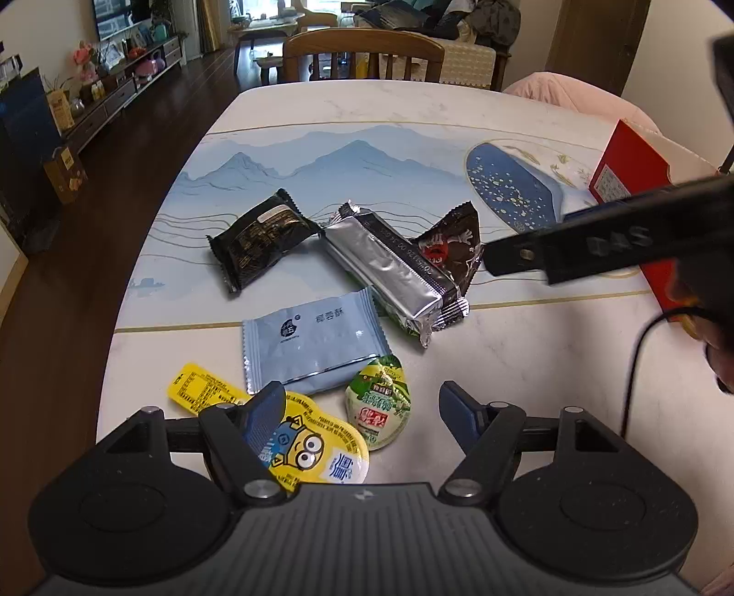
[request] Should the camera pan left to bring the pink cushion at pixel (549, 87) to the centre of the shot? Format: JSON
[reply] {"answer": "no"}
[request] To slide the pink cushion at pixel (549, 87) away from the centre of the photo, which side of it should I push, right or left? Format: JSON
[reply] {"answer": "left"}
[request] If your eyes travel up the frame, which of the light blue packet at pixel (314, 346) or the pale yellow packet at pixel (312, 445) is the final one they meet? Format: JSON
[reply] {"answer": "the light blue packet"}
